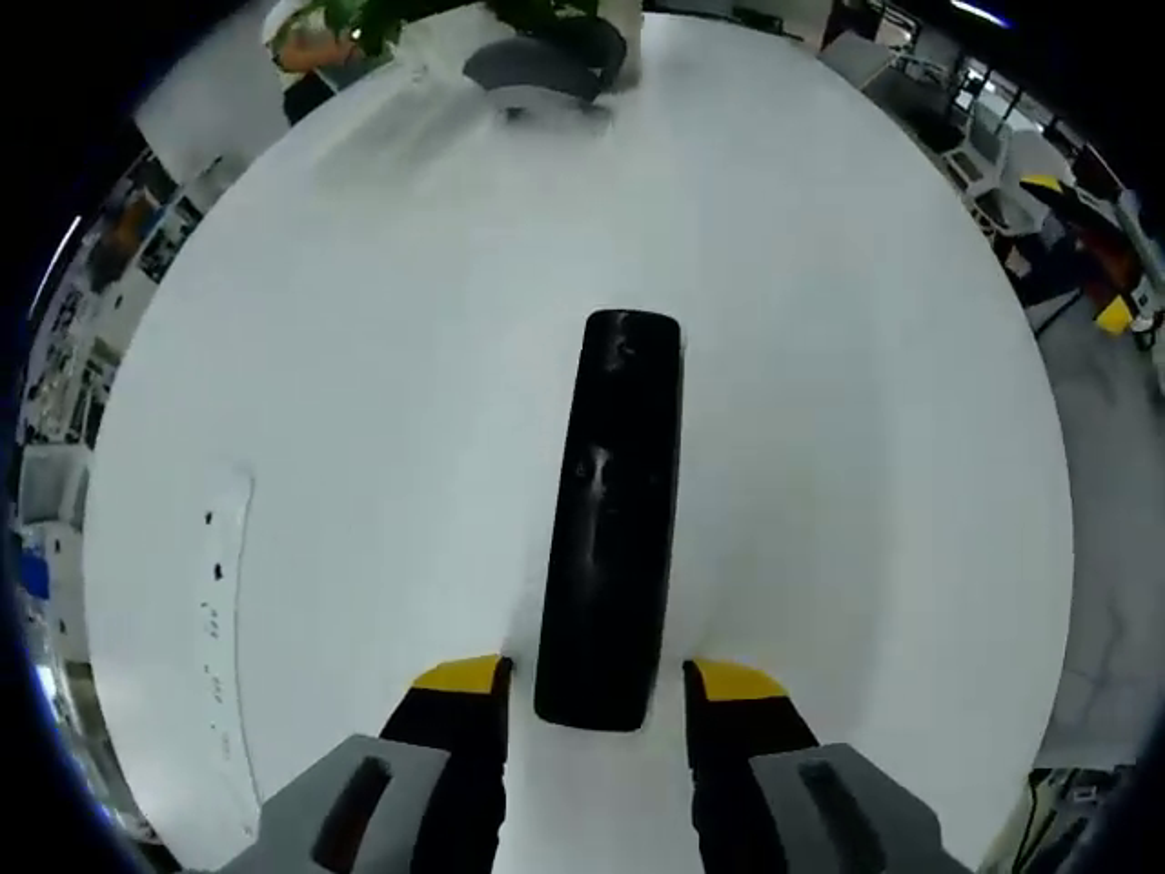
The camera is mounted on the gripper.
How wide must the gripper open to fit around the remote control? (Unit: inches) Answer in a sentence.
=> The real width of the remote control is roughly 1.5 inches.
